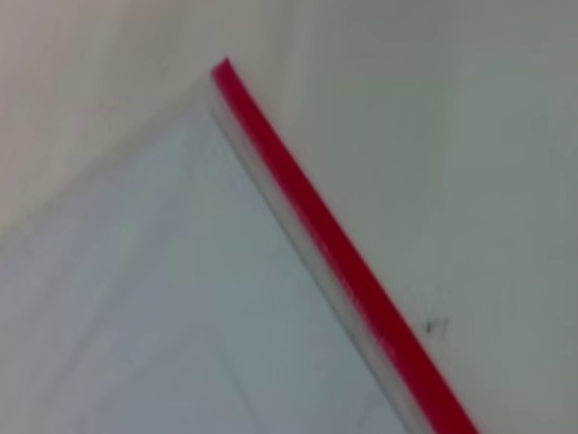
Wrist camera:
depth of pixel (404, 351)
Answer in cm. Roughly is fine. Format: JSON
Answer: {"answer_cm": 29}
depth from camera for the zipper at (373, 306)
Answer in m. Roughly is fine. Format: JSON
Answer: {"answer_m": 0.31}
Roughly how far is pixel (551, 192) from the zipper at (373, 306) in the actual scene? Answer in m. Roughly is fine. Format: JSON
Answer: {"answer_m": 0.07}
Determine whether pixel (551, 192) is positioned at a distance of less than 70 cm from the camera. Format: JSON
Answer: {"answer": true}
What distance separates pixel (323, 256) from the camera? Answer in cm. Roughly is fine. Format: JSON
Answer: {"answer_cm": 33}
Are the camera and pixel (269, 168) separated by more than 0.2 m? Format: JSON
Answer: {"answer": true}
